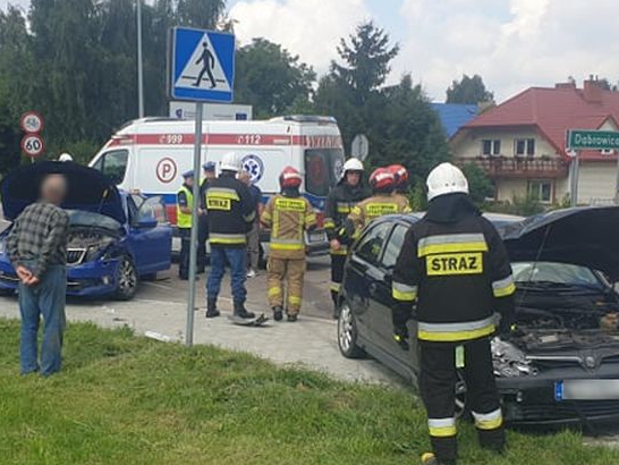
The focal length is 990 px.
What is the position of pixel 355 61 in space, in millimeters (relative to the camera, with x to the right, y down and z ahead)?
(2431, -9020, 53469)

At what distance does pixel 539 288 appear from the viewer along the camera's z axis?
26.2 ft

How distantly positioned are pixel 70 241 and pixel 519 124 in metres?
55.1

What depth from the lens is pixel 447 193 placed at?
628cm

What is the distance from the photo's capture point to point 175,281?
16.0 meters

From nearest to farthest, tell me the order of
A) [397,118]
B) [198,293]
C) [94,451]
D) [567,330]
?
[94,451] < [567,330] < [198,293] < [397,118]

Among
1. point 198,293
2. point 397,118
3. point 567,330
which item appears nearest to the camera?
point 567,330

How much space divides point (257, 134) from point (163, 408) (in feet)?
37.2

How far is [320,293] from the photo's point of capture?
15.3 m

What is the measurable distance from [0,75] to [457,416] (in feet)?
152

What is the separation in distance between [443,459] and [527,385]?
102cm

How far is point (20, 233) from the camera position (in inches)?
335

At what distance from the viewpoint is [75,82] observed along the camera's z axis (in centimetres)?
4485

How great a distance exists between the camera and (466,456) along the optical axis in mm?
6262

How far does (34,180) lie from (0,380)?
11.3 feet

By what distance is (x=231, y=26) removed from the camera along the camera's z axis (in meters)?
52.4

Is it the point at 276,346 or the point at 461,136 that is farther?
the point at 461,136

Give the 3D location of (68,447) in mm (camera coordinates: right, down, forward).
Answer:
(-1545, 1377, 6222)

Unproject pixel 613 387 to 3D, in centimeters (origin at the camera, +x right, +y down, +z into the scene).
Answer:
(213, 108, 687)

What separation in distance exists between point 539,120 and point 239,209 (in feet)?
183

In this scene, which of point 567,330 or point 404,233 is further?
point 404,233

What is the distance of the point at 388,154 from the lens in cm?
5018

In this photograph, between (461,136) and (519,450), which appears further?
(461,136)
